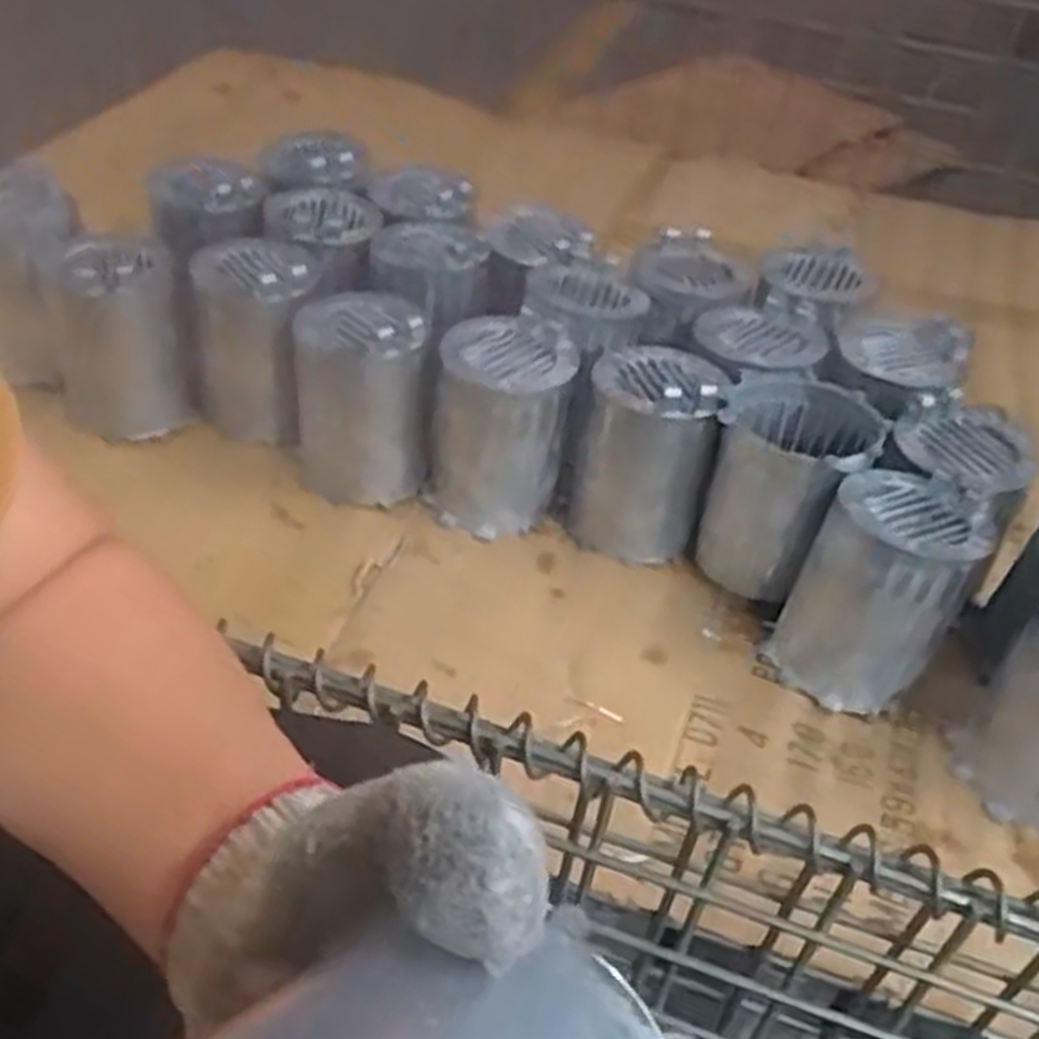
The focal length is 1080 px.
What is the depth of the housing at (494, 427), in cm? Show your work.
Edge pixels: (514, 315), (489, 540)
Actual span ~ 15.2 cm
Span in pixels = sqrt((514 - 489)**2 + (540 - 315)**2) = 226 px
Distance from the camera = focal length * actual span / span in pixels = 1080 * 15.2 / 226 = 72.6 cm
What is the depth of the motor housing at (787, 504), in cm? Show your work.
Edge pixels: (831, 384), (728, 593)
Actual span ~ 14.9 cm
Span in pixels = sqrt((831 - 728)**2 + (593 - 384)**2) = 233 px
Distance from the camera = focal length * actual span / span in pixels = 1080 * 14.9 / 233 = 69.1 cm
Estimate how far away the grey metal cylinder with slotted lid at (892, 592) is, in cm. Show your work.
Edge pixels: (934, 480), (825, 710)
Actual span ~ 14.9 cm
Span in pixels = sqrt((934 - 825)**2 + (710 - 480)**2) = 255 px
Distance from the camera = focal length * actual span / span in pixels = 1080 * 14.9 / 255 = 63.1 cm
